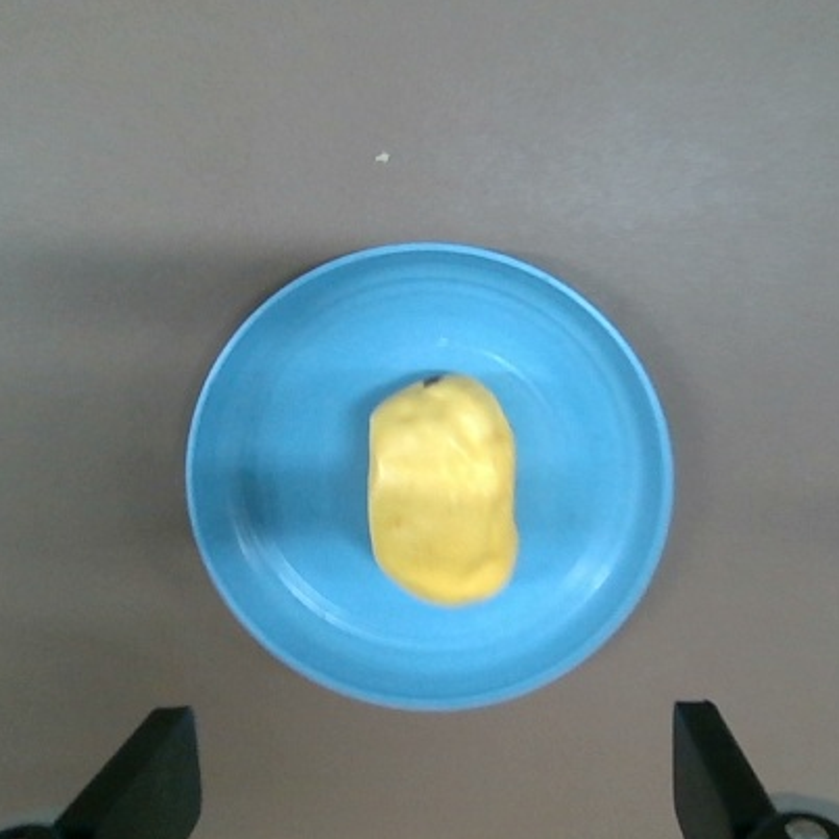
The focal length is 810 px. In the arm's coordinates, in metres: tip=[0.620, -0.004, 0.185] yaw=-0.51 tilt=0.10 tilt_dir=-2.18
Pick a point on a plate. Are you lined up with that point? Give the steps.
Plate: pixel (380, 318)
Going straight down, the gripper lands at: (459, 509)
Offset right in the picture ≈ -0.031 m
Offset up in the picture ≈ 0.068 m
Picture right, in the arm's axes = (cos(yaw), sin(yaw)) = (cos(-0.51), sin(-0.51)) = (0.873, -0.488)
Picture up, in the arm's axes = (-sin(yaw), cos(yaw)) = (0.488, 0.873)
Move = offset right × picture right + offset up × picture up = -0.031 × (0.873, -0.488) + 0.068 × (0.488, 0.873) = (0.006, 0.074) m
Target = tip + move = (0.620, -0.004) + (0.006, 0.074) = (0.626, 0.070) m
Distance to move = √(0.006² + 0.074²) = 0.074 m
Lined up (within 0.02 m)? 0.074 ≥ 0.02, so no
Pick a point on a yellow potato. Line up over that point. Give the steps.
Yellow potato: pixel (439, 437)
Going straight down, the gripper lands at: (459, 509)
Offset right in the picture ≈ -0.007 m
Offset up in the picture ≈ 0.026 m
Picture right, in the arm's axes = (cos(yaw), sin(yaw)) = (cos(-0.51), sin(-0.51)) = (0.873, -0.488)
Picture up, in the arm's axes = (-sin(yaw), cos(yaw)) = (0.488, 0.873)
Move = offset right × picture right + offset up × picture up = -0.007 × (0.873, -0.488) + 0.026 × (0.488, 0.873) = (0.007, 0.026) m
Target = tip + move = (0.620, -0.004) + (0.007, 0.026) = (0.627, 0.022) m
Distance to move = √(0.007² + 0.026²) = 0.027 m
Lined up before moving (within 0.02 m)? 0.027 ≥ 0.02, so no
